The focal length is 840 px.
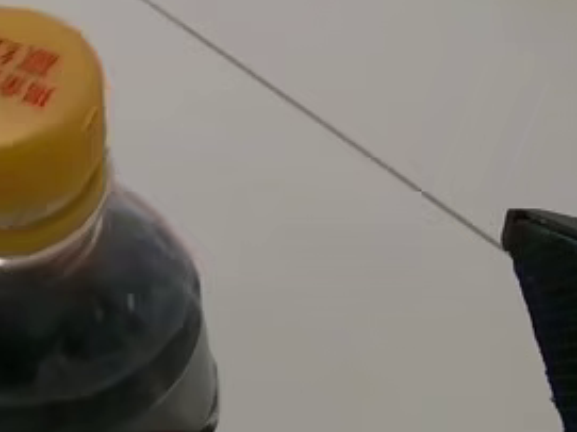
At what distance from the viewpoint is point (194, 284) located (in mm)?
153

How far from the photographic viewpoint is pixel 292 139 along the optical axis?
356 millimetres

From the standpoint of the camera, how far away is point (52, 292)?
125mm

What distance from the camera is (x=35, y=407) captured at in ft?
0.43

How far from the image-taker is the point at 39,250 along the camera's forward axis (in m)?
0.12

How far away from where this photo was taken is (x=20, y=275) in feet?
0.40

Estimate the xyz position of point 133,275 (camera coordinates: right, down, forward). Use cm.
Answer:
(-2.5, 1.0, 13.5)

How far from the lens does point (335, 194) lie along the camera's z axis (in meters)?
0.33

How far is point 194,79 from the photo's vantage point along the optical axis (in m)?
0.38

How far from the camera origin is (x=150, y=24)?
0.41 m
